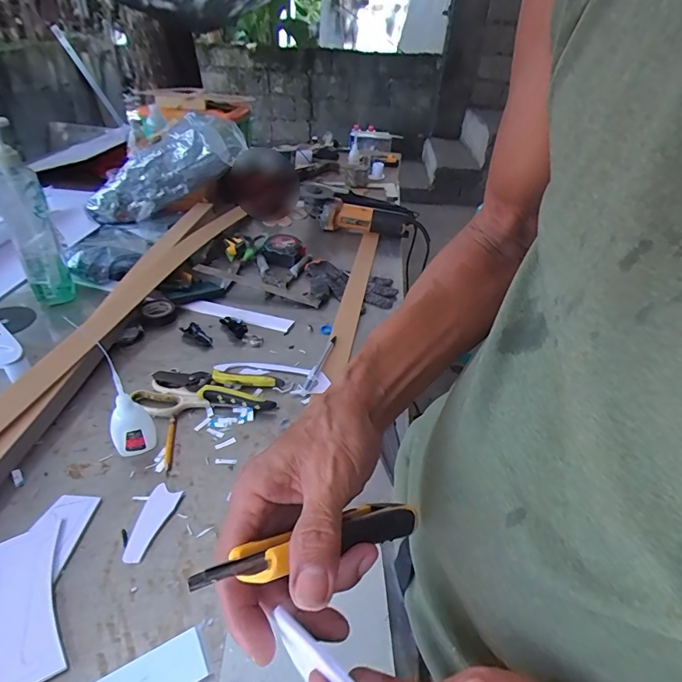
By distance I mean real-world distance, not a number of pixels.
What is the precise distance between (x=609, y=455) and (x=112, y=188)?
108.4cm

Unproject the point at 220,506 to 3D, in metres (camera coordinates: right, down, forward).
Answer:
(-0.128, 0.176, 0.461)

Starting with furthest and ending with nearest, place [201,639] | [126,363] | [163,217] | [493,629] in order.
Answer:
[163,217] > [126,363] > [201,639] > [493,629]

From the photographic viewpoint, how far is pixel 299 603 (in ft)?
0.643

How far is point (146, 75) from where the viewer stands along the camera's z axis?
2.277 metres

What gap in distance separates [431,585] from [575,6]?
1.108ft

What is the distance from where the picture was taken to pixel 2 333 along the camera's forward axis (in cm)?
61.1

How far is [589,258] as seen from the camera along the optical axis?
198 millimetres

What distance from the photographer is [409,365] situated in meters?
0.318

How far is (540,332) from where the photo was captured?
0.270 metres

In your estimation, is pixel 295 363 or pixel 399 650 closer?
pixel 399 650

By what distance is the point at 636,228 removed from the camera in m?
0.173

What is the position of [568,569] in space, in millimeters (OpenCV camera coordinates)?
(106, 107, 202)

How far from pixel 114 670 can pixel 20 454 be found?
282 millimetres

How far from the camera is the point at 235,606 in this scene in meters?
0.216

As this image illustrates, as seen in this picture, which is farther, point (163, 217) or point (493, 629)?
point (163, 217)

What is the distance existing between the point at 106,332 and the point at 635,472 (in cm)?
66.6

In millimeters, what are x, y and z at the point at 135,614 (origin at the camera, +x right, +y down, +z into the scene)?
(-177, 235, 371)

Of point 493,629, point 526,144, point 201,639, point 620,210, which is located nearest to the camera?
point 620,210

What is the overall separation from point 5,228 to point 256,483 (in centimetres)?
87.2

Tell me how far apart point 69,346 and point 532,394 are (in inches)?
23.14

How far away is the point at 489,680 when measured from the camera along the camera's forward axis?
190mm

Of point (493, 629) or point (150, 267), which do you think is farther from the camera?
point (150, 267)
